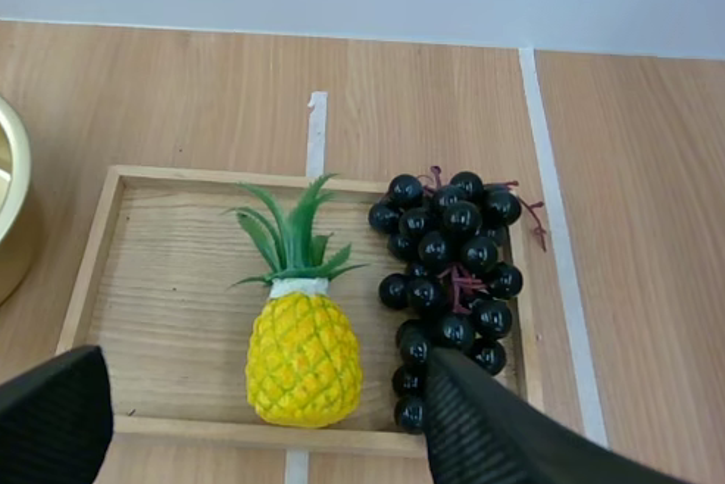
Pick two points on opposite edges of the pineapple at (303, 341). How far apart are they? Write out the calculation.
Physical size ≈ 10.8 cm
Endpoints: (294, 208), (309, 427)
Size in the image = √((309 - 294)² + (427 - 208)²) = 220 px
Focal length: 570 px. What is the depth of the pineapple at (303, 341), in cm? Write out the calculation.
Depth = focal length · physical size / size in the image = 570 · 10.8 / 220 = 28.0 cm
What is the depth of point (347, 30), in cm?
45.0
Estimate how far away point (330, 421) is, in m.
0.272
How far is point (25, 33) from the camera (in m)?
0.447
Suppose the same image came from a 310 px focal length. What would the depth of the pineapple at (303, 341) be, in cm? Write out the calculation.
Depth = focal length · physical size / size in the image = 310 · 10.8 / 220 = 15.2 cm
